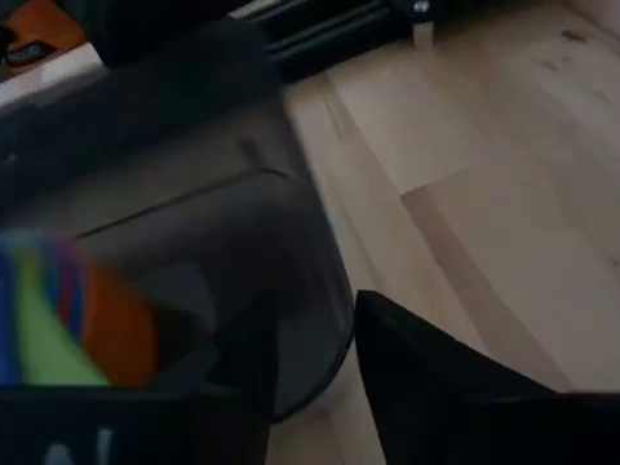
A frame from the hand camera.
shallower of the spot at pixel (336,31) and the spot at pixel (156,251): The spot at pixel (156,251)
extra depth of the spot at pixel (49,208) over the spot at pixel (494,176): 0.062 m
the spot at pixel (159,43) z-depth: 0.105 m
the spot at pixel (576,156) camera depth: 0.192 m
